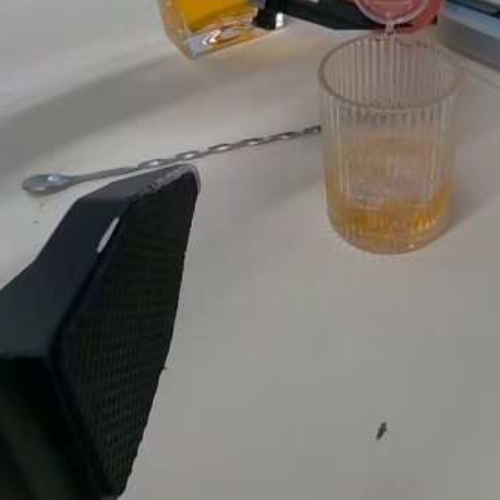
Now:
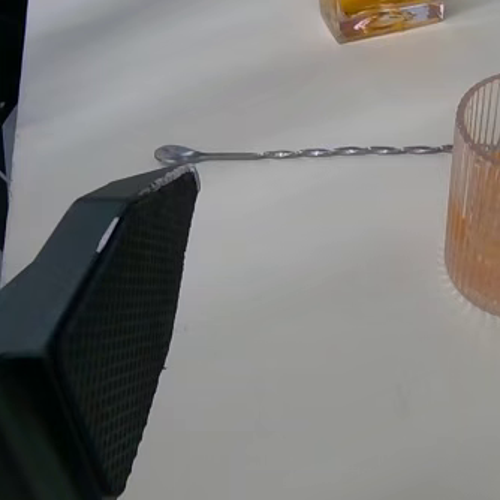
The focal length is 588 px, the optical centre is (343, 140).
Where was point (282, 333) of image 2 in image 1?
[193, 314]
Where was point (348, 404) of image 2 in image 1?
[269, 358]
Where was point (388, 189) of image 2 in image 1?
[265, 173]
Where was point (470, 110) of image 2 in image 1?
[327, 75]
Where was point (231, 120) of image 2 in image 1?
[97, 142]
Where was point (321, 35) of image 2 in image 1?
[171, 53]
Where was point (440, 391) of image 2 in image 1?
[349, 326]
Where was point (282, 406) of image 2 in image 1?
[208, 376]
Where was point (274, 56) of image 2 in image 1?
[128, 79]
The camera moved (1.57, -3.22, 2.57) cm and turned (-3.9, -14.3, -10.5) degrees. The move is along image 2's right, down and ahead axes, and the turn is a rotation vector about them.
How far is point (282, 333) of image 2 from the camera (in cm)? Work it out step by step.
Match in image 1: (193, 314)
Lens distortion: small
With the camera's turn undone = (193, 314) rotated by (3.9, 14.3, 10.5) degrees = (319, 250)
Disparity in y = 250 − 333 = -83 px
Pixels from centre = 250 − 140 = 110 px
Depth = (focal length × move down − pixels from centre × move ahead) ÷ disparity = (588 × (-3.22) − 110 × 2.57) ÷ (-83) = (-1893.36 − 282.7) ÷ (-83) = -2176.06 ÷ (-83) = 26.2 cm
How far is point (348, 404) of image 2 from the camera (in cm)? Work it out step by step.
Match in image 1: (269, 358)
Lens distortion: small
With the camera's turn undone = (269, 358) rotated by (3.9, 14.3, 10.5) degrees = (382, 309)
Disparity in y = 309 − 404 = -95 px
Pixels from centre = 309 − 140 = 169 px
Depth = (focal length × move down − pixels from centre × move ahead) ÷ disparity = (588 × (-3.22) − 169 × 2.57) ÷ (-95) = (-1893.36 − 434.33) ÷ (-95) = -2327.69 ÷ (-95) = 24.5 cm
